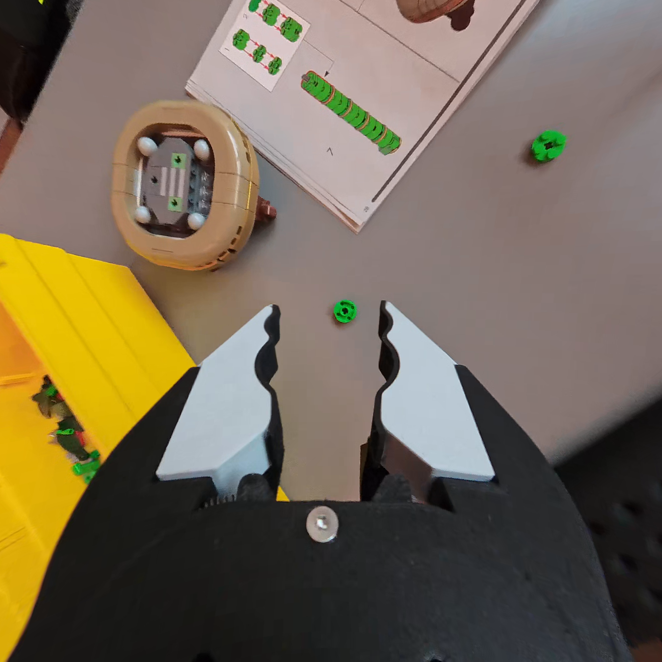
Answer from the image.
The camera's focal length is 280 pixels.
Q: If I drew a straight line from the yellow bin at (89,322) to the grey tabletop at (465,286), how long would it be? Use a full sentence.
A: The actual distance between the yellow bin at (89,322) and the grey tabletop at (465,286) is close to 9.4 in.
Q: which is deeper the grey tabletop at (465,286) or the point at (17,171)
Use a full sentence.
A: Comparing the point at (17,171) and the grey tabletop at (465,286), the more distant object is the point at (17,171).
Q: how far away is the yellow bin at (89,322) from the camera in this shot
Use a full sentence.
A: The z-distance from the camera to the yellow bin at (89,322) is 6.8 in.
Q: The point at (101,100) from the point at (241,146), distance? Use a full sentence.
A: The real-world distance between the point at (101,100) and the point at (241,146) is approximately 7.2 in.
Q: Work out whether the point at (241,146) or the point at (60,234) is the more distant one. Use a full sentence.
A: Depth comparison of the point at (241,146) and the point at (60,234): the farther is the point at (60,234).
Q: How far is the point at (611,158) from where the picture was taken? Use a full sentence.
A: The point at (611,158) has a depth from the camera of 6.1 in.
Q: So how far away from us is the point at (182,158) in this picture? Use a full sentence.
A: The point at (182,158) is at a depth of 6.3 in.
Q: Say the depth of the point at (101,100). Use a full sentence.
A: The distance between the lens and the point at (101,100) is 9.1 in.
